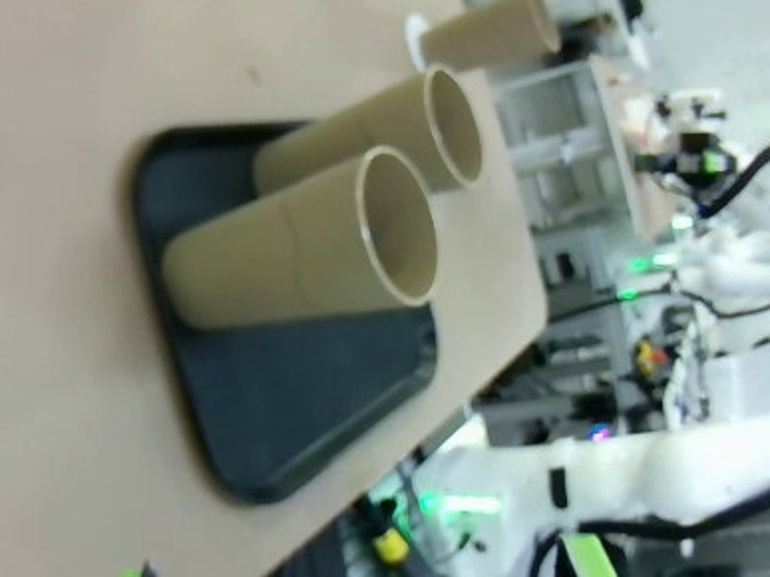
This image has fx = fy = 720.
Query: How far should the jaws open to grab the cup @ (x=343, y=243)? [centimetres] Roughly is fine. Tell me briefly.
Result: Roughly 7 cm.
Query: The cup @ (x=343, y=243) — how long is it? [centimetres] Roughly is fine. Tell me briefly.
Result: I'd put the cup @ (x=343, y=243) at 16 cm.
Query: Can you tell how far the cup @ (x=343, y=243) is from the camera? [centimetres] Roughly is fine. Tell me briefly.
Result: 35 cm.
